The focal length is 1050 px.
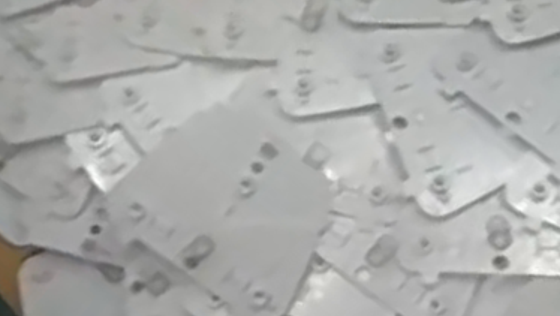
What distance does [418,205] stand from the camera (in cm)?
42.7

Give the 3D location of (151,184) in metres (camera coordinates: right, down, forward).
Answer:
(-0.051, 0.011, 0.421)

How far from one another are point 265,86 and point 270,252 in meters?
0.071

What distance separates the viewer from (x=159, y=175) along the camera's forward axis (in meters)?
0.421

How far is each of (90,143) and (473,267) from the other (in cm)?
16.9

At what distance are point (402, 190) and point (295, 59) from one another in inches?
2.83

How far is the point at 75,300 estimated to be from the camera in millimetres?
459

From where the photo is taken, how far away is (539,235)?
0.422 metres

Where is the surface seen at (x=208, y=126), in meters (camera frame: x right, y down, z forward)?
(-0.029, -0.013, 0.421)

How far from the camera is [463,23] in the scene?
0.444 metres

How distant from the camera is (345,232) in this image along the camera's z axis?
17.04 inches

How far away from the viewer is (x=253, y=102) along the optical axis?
0.442 meters

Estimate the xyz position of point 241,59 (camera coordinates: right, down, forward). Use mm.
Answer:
(-16, -42, 445)

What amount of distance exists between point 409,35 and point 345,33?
0.090 feet

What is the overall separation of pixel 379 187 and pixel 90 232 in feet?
0.416

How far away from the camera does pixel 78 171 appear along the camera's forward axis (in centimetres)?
45.2

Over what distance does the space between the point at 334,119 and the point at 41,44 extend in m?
0.133

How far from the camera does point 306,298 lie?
0.433 metres
